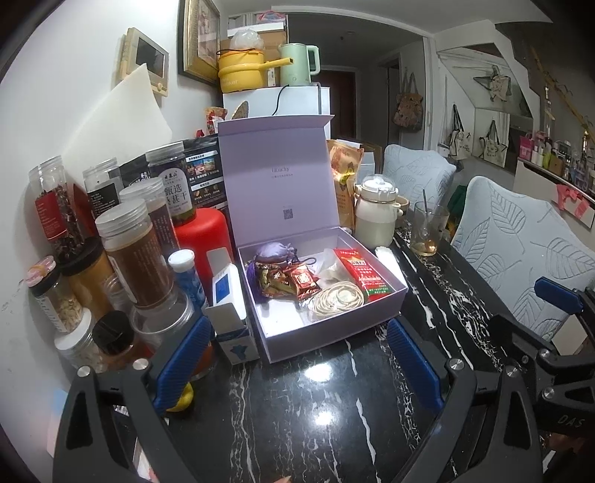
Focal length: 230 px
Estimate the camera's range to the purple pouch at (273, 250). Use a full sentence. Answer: The z-distance from the camera to the purple pouch at (273, 250) is 39.5 cm.
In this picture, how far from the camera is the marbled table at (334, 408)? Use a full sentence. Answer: The distance from the camera to the marbled table at (334, 408) is 22.2 cm.
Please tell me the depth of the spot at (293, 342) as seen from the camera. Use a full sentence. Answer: Seen from the camera, the spot at (293, 342) lies at a depth of 27.2 cm.
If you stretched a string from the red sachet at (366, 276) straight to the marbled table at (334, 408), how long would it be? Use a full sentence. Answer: The segment joining the red sachet at (366, 276) and the marbled table at (334, 408) has a length of 20.9 cm.
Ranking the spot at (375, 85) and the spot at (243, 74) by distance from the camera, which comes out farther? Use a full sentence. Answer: Comparing the spot at (243, 74) and the spot at (375, 85), the more distant object is the spot at (375, 85).
